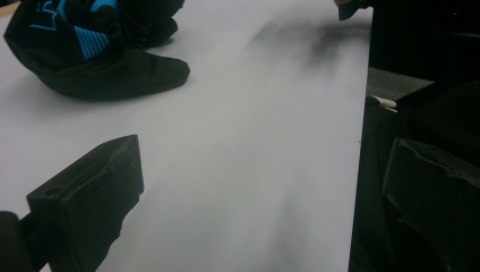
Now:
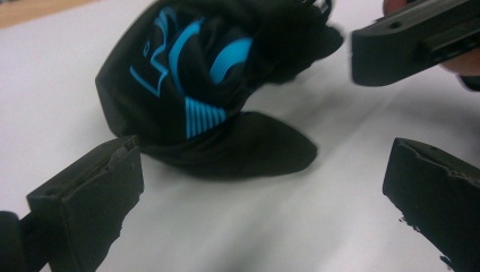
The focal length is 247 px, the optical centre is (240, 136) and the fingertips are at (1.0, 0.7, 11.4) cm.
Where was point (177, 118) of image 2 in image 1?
[73, 43]
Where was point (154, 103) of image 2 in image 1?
[54, 38]
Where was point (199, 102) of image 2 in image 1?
[85, 28]
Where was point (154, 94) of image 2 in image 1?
[51, 30]
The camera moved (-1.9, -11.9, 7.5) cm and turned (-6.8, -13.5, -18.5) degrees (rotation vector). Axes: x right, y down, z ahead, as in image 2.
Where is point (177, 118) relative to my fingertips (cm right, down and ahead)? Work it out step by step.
Same point in image 1: (73, 43)
Lens distortion: small
Corrected for the turn = (73, 43) rotated by (6.8, 13.5, 18.5) degrees = (178, -18)
Shift in y = -18 - 118 = -136 px
Pixels from centre = -18 - 136 = -154 px
Depth = (focal length * move down - pixels from centre * move ahead) / shift = (247 * (-11.9) - (-154) * 7.5) / (-136) = (-2939.3 - (-1155)) / (-136) = -1784.3 / (-136) = 13.1 cm
Right of the camera = (x - centre x) * depth / focal length = (177 - 240) * 13.1 / 247 = -3.3 cm
Down from the camera = (y - centre y) * depth / focal length = (118 - 136) * 13.1 / 247 = -1.0 cm
Offset = (right, down, depth) - fingertips = (-3.3, -1.0, 13.1) - (1.0, 0.7, 11.4) = (-4.3, -1.7, 1.7) cm
Would closing now pinch that exact spot? no
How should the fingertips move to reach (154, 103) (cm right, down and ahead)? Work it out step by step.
Same point in image 1: (54, 38)
Lens distortion: small
Corrected for the turn = (54, 38) rotated by (6.8, 13.5, 18.5) degrees = (164, -26)
Shift in y = -26 - 103 = -129 px
Pixels from centre = -26 - 136 = -162 px
Depth = (focal length * move down - pixels from centre * move ahead) / shift = (247 * (-11.9) - (-162) * 7.5) / (-129) = (-2939.3 - (-1215)) / (-129) = -1724.3 / (-129) = 13.4 cm
Right of the camera = (x - centre x) * depth / focal length = (154 - 240) * 13.4 / 247 = -4.7 cm
Down from the camera = (y - centre y) * depth / focal length = (103 - 136) * 13.4 / 247 = -1.8 cm
Offset = (right, down, depth) - fingertips = (-4.7, -1.8, 13.4) - (1.0, 0.7, 11.4) = (-5.7, -2.5, 2.0) cm
Would closing now pinch that exact spot? no
